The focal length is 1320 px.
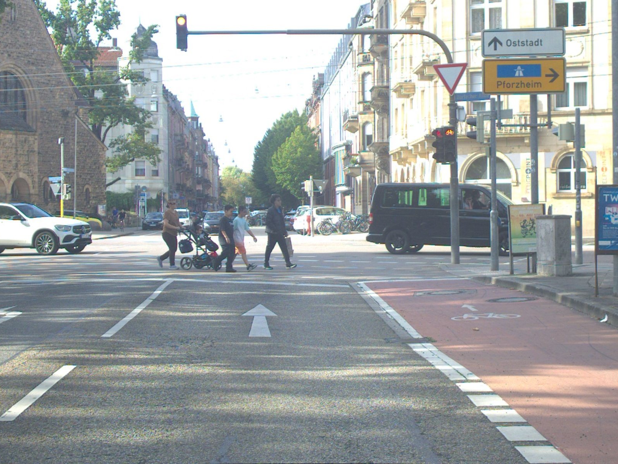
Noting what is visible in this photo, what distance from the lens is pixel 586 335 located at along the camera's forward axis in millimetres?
14723

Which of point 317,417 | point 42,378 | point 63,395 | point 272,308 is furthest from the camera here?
point 272,308

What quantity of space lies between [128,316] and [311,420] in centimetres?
843

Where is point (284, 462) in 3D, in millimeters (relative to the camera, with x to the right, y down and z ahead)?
(-143, 1322, 7662)

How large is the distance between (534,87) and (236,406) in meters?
15.4

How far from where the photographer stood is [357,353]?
528 inches

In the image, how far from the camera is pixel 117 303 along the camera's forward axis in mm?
19343

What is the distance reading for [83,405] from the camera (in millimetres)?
9808

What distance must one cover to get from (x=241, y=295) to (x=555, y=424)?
40.9 ft

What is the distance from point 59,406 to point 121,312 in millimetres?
8297

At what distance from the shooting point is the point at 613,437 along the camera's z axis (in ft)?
27.8

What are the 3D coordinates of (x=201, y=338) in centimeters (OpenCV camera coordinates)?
(-120, 118, 1476)

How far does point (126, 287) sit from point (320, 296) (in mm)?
3709

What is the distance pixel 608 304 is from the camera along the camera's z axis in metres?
16.7

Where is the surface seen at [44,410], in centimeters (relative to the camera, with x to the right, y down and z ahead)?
(-190, 127, 951)

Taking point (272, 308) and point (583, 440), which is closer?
point (583, 440)

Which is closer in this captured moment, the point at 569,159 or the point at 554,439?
the point at 554,439

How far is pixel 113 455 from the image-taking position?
7.93m

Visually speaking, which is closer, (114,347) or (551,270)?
(114,347)

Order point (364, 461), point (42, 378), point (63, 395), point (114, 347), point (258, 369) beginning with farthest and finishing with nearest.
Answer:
1. point (114, 347)
2. point (258, 369)
3. point (42, 378)
4. point (63, 395)
5. point (364, 461)

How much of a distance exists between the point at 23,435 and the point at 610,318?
9.46 metres

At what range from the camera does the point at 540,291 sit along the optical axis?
20335 millimetres

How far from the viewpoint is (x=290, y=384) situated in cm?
1088
